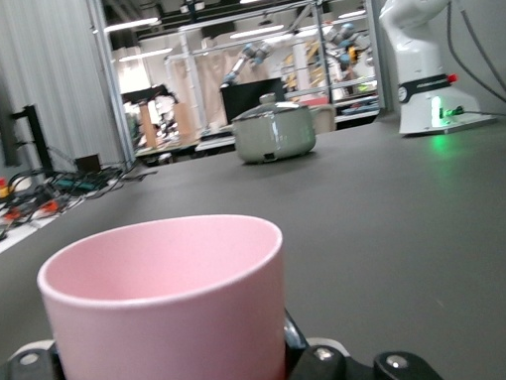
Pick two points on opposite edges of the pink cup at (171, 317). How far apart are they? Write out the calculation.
Real span ≈ 6.0 cm
Endpoints: (49, 317), (283, 317)
Apparent span = 283 − 49 = 234 px
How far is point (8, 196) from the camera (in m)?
1.277
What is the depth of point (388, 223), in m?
0.423
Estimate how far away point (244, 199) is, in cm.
69.6
